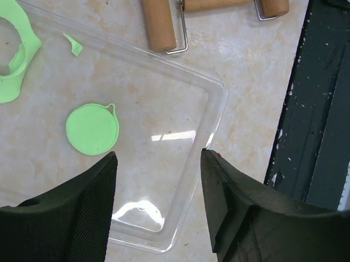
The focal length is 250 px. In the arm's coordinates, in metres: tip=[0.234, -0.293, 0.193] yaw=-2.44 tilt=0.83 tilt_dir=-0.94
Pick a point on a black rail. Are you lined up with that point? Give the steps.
Black rail: at (328, 101)
Spot straight below the gripper: (152, 134)
Gap right in the picture: about 0.250 m
Gap up in the picture: about 0.044 m
Picture right, in the arm's axes = (cos(yaw), sin(yaw)) = (cos(-2.44), sin(-2.44)) = (-0.764, -0.645)
Picture up, in the arm's axes = (-sin(yaw), cos(yaw)) = (0.645, -0.764)
Move = gap right * picture right + gap up * picture up = 0.250 * (-0.764, -0.645) + 0.044 * (0.645, -0.764) = (-0.163, -0.195) m
New position = tip + move = (0.234, -0.293) + (-0.163, -0.195) = (0.071, -0.488) m
Length of the move = sqrt((-0.163)^2 + (-0.195)^2) = 0.254 m
Lined up (within 0.02 m)? 0.254 >= 0.02, so no
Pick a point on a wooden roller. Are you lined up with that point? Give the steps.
Wooden roller: at (159, 18)
Spot straight below the gripper: (152, 134)
Gap right in the picture: about 0.007 m
Gap up in the picture: about 0.138 m
Picture right, in the arm's axes = (cos(yaw), sin(yaw)) = (cos(-2.44), sin(-2.44)) = (-0.764, -0.645)
Picture up, in the arm's axes = (-sin(yaw), cos(yaw)) = (0.645, -0.764)
Move = gap right * picture right + gap up * picture up = 0.007 * (-0.764, -0.645) + 0.138 * (0.645, -0.764) = (0.084, -0.110) m
New position = tip + move = (0.234, -0.293) + (0.084, -0.110) = (0.318, -0.403) m
Length of the move = sqrt(0.084^2 + (-0.110)^2) = 0.138 m
Lined up (within 0.02 m)? 0.138 >= 0.02, so no
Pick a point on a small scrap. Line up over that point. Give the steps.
Small scrap: at (73, 45)
Spot straight below the gripper: (152, 134)
Gap right in the picture: about -0.097 m
Gap up in the picture: about 0.110 m
Picture right, in the arm's axes = (cos(yaw), sin(yaw)) = (cos(-2.44), sin(-2.44)) = (-0.764, -0.645)
Picture up, in the arm's axes = (-sin(yaw), cos(yaw)) = (0.645, -0.764)
Move = gap right * picture right + gap up * picture up = -0.097 * (-0.764, -0.645) + 0.110 * (0.645, -0.764) = (0.145, -0.021) m
New position = tip + move = (0.234, -0.293) + (0.145, -0.021) = (0.379, -0.314) m
Length of the move = sqrt(0.145^2 + (-0.021)^2) = 0.147 m
Lined up before moving (within 0.02 m)? 0.147 >= 0.02, so no
